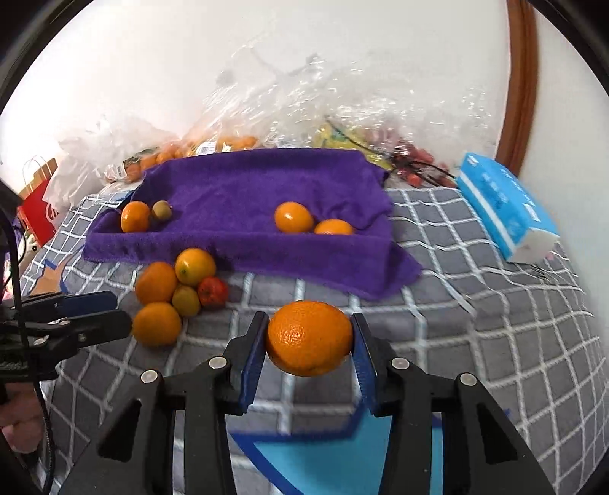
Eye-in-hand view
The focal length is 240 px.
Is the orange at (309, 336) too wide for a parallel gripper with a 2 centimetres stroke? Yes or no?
Yes.
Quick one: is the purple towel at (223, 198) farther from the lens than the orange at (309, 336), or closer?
Farther.
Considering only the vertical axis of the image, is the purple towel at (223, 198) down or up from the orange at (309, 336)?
Up.
